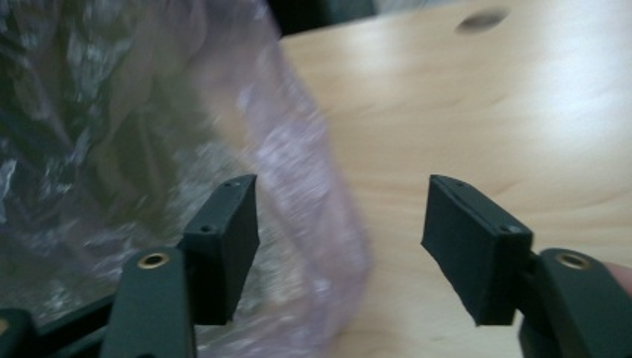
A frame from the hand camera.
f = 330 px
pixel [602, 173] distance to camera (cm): 19.2
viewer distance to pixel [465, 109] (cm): 27.9
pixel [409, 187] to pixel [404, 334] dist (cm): 10.7
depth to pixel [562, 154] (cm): 21.1
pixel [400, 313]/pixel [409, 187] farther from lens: pixel [409, 187]
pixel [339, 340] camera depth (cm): 18.2
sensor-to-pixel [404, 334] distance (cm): 17.1
